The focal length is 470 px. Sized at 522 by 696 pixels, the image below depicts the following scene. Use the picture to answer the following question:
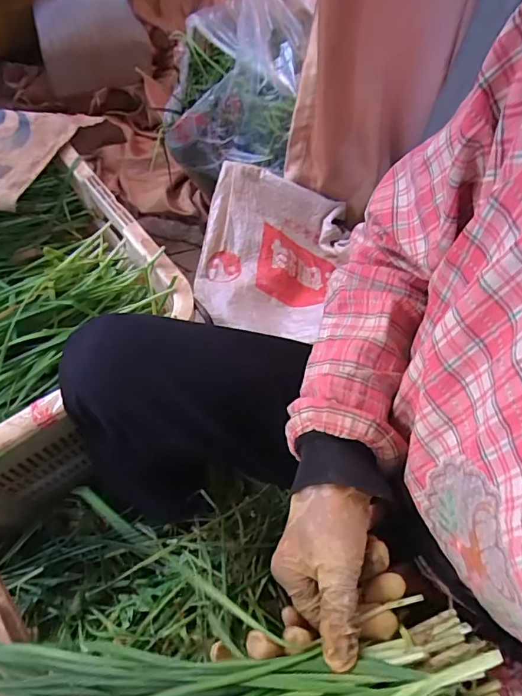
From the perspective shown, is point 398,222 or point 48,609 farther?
point 48,609

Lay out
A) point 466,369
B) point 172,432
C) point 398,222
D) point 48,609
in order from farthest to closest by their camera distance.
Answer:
point 48,609 > point 172,432 > point 398,222 > point 466,369

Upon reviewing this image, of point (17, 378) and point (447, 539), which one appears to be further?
point (17, 378)

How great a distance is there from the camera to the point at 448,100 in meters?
0.62

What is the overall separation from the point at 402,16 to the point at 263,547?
2.328 ft

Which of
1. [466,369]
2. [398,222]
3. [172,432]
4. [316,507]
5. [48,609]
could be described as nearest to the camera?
[466,369]

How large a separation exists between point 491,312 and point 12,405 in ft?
1.56

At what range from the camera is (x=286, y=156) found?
2.548 ft

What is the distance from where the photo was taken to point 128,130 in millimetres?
1169

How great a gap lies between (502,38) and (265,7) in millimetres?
663

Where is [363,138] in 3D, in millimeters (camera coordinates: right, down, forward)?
(158, -326, 745)

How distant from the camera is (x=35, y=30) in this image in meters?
1.16

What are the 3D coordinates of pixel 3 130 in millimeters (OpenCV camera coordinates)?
(-345, -292, 614)

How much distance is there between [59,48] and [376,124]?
93.1 centimetres

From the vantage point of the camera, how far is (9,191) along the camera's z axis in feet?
1.86

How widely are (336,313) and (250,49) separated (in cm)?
55.1

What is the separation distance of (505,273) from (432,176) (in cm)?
12.1

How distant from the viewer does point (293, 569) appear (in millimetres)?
307

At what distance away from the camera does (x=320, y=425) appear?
1.079ft

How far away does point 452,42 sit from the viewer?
0.66m

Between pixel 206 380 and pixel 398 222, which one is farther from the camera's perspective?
pixel 206 380

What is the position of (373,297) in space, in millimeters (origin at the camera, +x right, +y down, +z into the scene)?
(86, -39, 370)

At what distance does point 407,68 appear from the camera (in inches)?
26.94
